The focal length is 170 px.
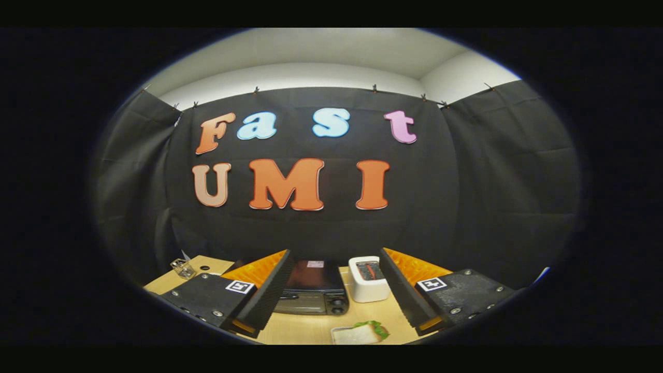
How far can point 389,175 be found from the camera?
0.724 meters

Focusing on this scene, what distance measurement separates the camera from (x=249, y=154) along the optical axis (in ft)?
2.191

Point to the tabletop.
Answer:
(306, 328)

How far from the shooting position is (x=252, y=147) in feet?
2.192

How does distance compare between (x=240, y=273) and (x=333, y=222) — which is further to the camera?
(x=333, y=222)

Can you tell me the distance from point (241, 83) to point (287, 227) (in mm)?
1299

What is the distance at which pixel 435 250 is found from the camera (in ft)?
2.484

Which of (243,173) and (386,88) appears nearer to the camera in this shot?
(243,173)

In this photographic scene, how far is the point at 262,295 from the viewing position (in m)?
0.072

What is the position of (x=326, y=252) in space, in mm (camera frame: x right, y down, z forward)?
(-43, 298, 702)

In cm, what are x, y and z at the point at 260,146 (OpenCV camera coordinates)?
(-33.6, -23.8, 67.1)

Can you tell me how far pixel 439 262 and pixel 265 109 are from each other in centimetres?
130.4

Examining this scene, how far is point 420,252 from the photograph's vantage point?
750 mm

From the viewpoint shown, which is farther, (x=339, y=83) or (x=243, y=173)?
(x=339, y=83)

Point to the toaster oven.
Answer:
[313, 293]

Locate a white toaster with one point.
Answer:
(369, 279)

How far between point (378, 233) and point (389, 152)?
0.423 m

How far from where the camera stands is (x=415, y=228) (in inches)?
29.26

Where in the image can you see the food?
(365, 331)

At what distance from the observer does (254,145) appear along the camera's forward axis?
2.193 ft

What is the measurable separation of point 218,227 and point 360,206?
2.267 ft
